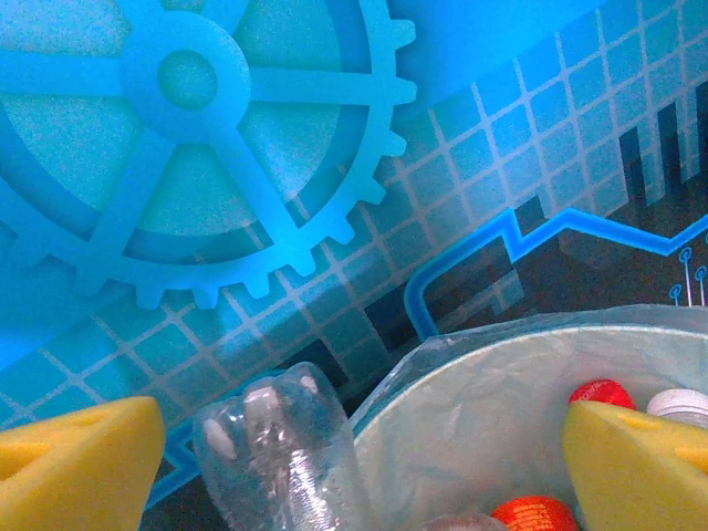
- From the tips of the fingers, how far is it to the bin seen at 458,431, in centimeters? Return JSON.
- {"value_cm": 19.0}
